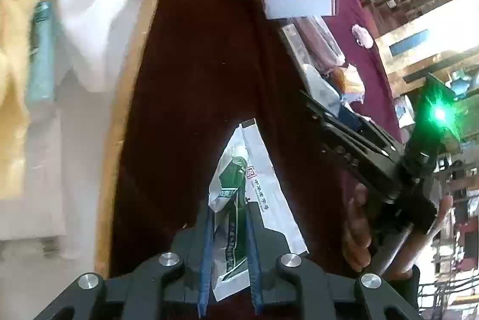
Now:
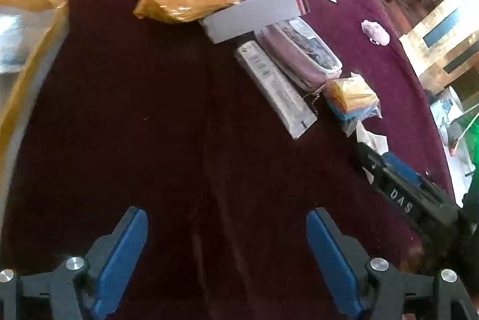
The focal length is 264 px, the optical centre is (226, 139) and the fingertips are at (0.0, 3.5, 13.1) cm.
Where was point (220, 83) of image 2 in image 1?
[269, 50]
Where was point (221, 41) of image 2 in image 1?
[272, 18]
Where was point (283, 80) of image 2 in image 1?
[309, 59]
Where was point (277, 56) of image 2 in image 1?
[303, 40]
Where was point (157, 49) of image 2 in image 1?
[223, 12]
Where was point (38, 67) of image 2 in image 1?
out of view
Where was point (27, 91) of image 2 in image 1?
[147, 11]
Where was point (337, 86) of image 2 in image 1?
[342, 72]
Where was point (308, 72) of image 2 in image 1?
[325, 57]
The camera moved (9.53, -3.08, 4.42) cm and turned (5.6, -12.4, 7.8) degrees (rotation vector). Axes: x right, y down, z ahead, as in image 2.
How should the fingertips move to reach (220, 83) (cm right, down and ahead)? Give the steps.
Match in image 1: (269, 50)
Lens distortion: small
Without the rotation = (269, 50) rotated by (-5.6, 12.4, -7.8) degrees = (317, 65)
Disparity in x = 317 − 220 = 97 px
Pixels from centre = 317 − 226 = 91 px
Depth = (focal length × move right − pixels from centre × move ahead) / disparity = (264 × 9.53 − 91 × 4.42) / 97 = (2515.92 − 402.22) / 97 = 2113.7 / 97 = 21.8 cm
Right of the camera = (x − centre x) × depth / focal length = (220 − 226) × 21.8 / 264 = -0.5 cm
Down from the camera = (y − centre y) × depth / focal length = (83 − 139) × 21.8 / 264 = -4.6 cm
From the fingertips = (right, down, depth) − fingertips = (-0.5, -4.6, 21.8) − (0.0, 3.5, 13.1) = (-0.5, -8.1, 8.7) cm
Would the fingertips close on that exact spot? no
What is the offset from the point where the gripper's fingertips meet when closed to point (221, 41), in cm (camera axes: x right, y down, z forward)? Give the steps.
Match in image 1: (272, 18)
Lens distortion: significant, but it mostly cancels in the depth
Without the rotation = (272, 18) rotated by (-5.6, 12.4, -7.8) degrees = (315, 33)
Disparity in x = 315 − 221 = 94 px
Pixels from centre = 315 − 226 = 89 px
Depth = (focal length × move right − pixels from centre × move ahead) / disparity = (264 × 9.53 − 89 × 4.42) / 94 = (2515.92 − 393.38) / 94 = 2122.54 / 94 = 22.6 cm
Right of the camera ≈ -0.5 cm
Down from the camera ≈ -8.8 cm
From the fingertips = (right, down, depth) − fingertips = (-0.5, -8.8, 22.6) − (0.0, 3.5, 13.1) = (-0.5, -12.3, 9.5) cm
Would the fingertips close on that exact spot? no
